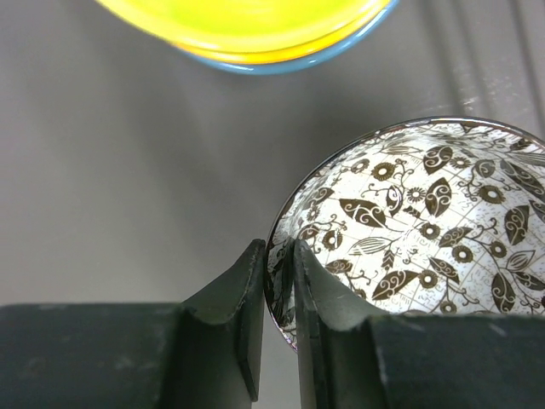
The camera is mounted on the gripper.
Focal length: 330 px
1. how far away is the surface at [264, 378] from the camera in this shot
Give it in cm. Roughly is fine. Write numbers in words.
twenty-one centimetres
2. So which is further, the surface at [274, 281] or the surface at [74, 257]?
the surface at [74, 257]
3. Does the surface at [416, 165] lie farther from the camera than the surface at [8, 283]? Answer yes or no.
no
